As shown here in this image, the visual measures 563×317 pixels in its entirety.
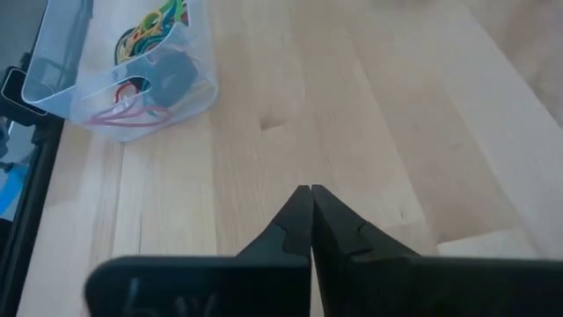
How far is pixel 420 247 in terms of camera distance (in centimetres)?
16.7

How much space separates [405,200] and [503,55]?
0.13 meters

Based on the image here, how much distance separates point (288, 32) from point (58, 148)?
27.7 cm

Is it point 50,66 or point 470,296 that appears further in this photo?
point 50,66

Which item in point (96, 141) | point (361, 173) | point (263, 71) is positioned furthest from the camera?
point (96, 141)

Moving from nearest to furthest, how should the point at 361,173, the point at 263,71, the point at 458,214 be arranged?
the point at 458,214 → the point at 361,173 → the point at 263,71

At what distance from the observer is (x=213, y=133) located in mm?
252

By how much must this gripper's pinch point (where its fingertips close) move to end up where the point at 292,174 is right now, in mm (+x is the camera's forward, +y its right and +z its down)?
(103, -2, -6)

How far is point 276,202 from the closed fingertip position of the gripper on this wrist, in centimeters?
9.9

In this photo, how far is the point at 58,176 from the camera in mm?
289

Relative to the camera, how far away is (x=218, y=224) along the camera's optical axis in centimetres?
21.2

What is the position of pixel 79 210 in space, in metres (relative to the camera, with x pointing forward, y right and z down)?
(0.260, -0.185, 0.049)

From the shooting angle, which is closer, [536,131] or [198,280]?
[198,280]

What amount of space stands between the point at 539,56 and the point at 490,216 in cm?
12.3

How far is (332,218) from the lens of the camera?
0.08 meters

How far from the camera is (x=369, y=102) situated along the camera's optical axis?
219mm

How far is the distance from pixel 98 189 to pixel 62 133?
108 mm

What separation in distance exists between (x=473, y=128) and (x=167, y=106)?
240 mm

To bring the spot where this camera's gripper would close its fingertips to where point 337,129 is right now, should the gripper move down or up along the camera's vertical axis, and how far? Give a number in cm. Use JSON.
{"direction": "up", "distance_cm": 4.0}

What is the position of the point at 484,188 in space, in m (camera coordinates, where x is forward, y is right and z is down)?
(0.170, 0.122, 0.019)

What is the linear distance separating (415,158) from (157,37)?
275mm

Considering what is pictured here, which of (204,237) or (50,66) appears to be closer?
(204,237)

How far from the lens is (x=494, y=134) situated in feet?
0.60

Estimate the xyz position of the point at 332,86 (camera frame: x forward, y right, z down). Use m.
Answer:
(0.235, 0.043, -0.059)

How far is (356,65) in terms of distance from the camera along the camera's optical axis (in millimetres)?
238

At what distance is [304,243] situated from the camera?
6.5 centimetres

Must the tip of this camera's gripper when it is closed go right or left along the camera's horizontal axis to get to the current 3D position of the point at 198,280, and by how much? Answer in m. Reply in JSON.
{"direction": "left", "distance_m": 0.020}
